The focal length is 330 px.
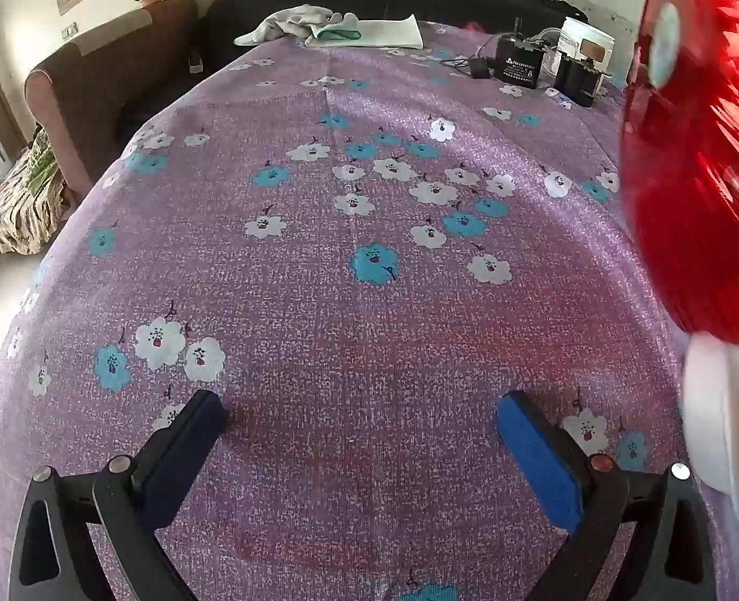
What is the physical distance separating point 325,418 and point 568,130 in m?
0.310

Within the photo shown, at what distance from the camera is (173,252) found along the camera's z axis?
0.145 meters

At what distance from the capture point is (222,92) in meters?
0.255

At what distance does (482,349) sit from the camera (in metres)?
0.125

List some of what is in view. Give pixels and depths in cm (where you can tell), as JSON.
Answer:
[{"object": "flowered purple cloth", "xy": [342, 269], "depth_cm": 14.5}, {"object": "red plate", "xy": [707, 163]}, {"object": "white bowl", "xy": [729, 417]}]

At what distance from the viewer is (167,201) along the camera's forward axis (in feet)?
0.544

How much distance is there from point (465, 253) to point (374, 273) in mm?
46

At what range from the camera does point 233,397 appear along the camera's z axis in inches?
4.37

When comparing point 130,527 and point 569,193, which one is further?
point 569,193

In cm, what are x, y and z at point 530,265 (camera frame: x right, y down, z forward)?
(8.1, -1.7, 14.9)

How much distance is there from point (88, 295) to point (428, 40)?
543mm

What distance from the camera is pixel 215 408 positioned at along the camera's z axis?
0.327 feet

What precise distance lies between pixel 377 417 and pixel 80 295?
0.168 meters

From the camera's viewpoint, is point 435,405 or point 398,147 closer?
point 435,405

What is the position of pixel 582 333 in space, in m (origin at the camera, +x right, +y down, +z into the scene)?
(0.099, 0.016, 0.129)

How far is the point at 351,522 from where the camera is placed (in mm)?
89

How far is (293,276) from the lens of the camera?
0.464ft

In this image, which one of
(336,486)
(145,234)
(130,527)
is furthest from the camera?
(145,234)
